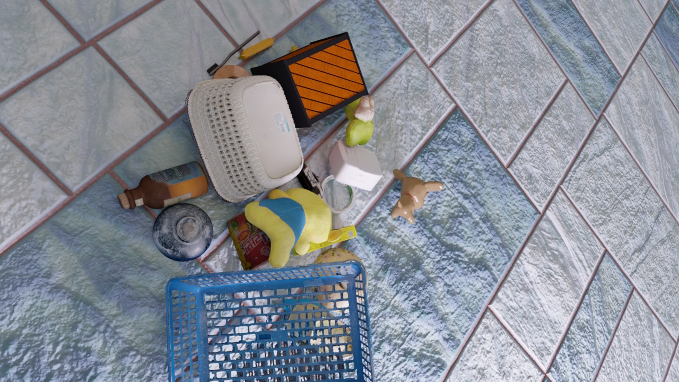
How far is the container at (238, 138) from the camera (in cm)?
95.0
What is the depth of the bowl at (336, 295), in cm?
106.4
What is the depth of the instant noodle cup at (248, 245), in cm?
97.4
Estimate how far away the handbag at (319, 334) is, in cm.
98.8
